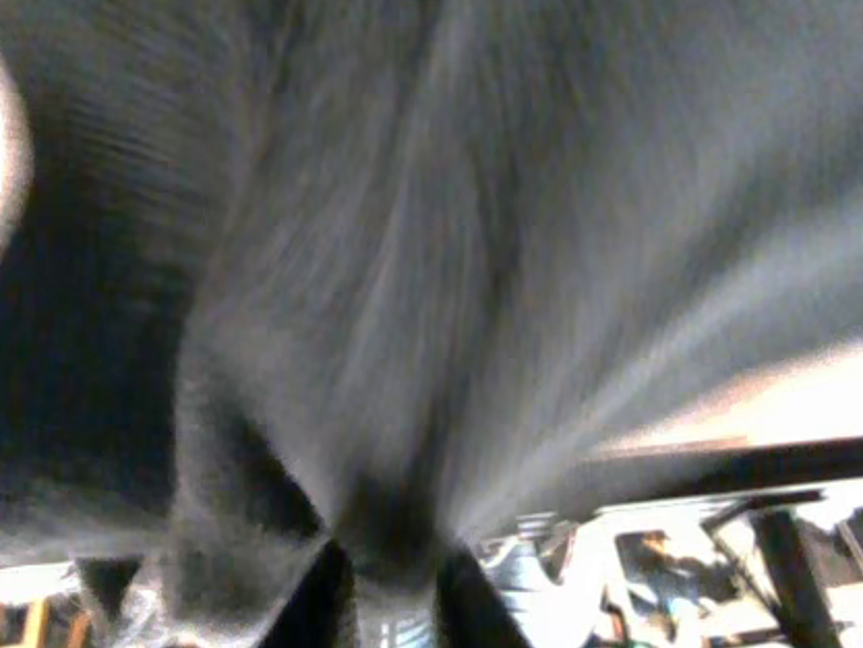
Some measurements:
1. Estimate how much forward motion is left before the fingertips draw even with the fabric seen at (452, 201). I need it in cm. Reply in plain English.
The approach-axis offset between the TCP and the fabric seen at (452, 201) is 7.2 centimeters.
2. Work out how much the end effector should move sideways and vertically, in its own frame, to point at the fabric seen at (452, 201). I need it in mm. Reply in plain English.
The in-plane displacement from the gripper axis to the fabric seen at (452, 201) amounts to 11 millimeters right and 34 millimeters up.
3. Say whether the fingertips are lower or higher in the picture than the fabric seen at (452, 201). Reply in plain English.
The fingertips are lower in the picture.
